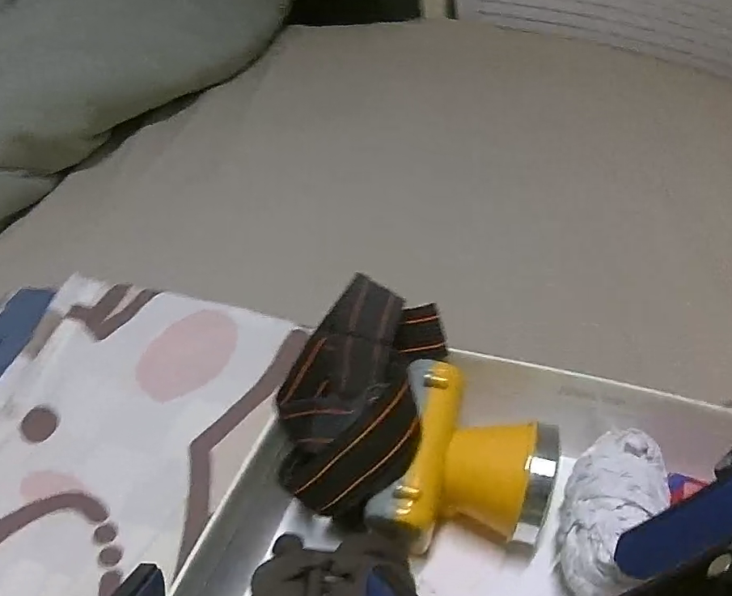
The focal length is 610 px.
Operator: How far away does pixel (188, 361) sit from the point where this was shot? (in cm) Format: JSON
Robot: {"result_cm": 32.7}
Operator: What is the depth value of pixel (349, 343)? (in cm) Format: JSON
Robot: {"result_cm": 24.2}
Operator: What's the distance to pixel (564, 183) from the camera position? (in cm) Format: JSON
Robot: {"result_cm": 53.9}
